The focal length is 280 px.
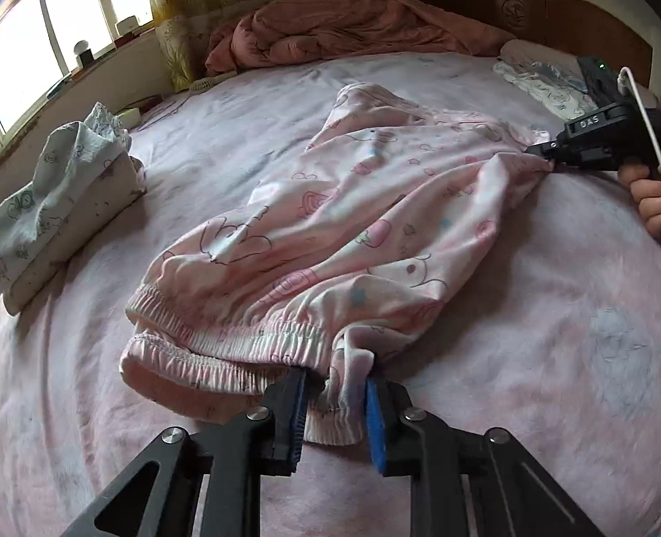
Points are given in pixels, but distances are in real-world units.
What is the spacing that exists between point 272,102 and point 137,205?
29.8 cm

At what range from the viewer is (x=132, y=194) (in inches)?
10.98

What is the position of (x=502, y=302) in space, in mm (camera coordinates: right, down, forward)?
(95, 17, 134)

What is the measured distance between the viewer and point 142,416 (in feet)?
0.384

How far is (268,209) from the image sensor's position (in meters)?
0.159

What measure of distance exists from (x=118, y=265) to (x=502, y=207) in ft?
1.050

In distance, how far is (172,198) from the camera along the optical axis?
0.273 m

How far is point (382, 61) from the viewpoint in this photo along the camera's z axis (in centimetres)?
55.9

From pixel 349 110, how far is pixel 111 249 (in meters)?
0.290

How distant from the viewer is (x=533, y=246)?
153mm

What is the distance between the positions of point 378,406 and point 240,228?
0.114 metres

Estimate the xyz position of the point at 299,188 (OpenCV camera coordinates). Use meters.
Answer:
(-0.020, -0.052, 0.175)

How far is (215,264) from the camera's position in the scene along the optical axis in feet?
0.443

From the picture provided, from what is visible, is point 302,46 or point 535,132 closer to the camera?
point 535,132

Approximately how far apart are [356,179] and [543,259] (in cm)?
13.7

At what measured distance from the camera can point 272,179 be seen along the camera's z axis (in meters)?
0.208

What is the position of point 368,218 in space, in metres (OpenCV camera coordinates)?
(0.022, -0.029, 0.162)

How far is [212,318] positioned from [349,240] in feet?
0.276

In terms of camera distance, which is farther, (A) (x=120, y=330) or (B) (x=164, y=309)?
(A) (x=120, y=330)

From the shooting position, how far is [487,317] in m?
0.131

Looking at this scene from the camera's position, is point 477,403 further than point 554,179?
No

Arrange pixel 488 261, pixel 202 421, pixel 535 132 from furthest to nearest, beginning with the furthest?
pixel 535 132
pixel 488 261
pixel 202 421

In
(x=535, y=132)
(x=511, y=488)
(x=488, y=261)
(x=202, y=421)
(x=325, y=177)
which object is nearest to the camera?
(x=511, y=488)
